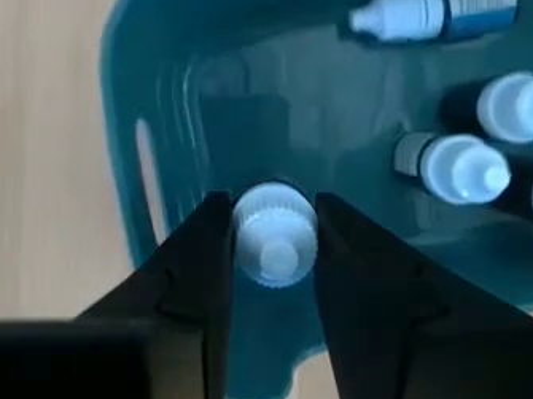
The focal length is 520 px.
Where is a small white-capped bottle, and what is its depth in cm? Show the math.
Pixel: (460, 169)
Opposite edges: (449, 202), (454, 135)
Size in the image = √((454 - 449)² + (202 - 135)²) = 67 px
True size ≈ 1.7 cm
Distance = focal length × true size / size in the image = 520 × 1.7 / 67 = 13.2 cm
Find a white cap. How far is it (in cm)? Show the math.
Pixel: (272, 212)
Opposite edges: (274, 183), (274, 286)
Size in the image = 286 - 183 = 103 px
True size ≈ 2.0 cm
Distance = focal length × true size / size in the image = 520 × 2.0 / 103 = 10.1 cm
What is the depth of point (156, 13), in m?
0.124
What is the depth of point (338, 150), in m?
0.166
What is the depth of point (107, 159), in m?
0.170
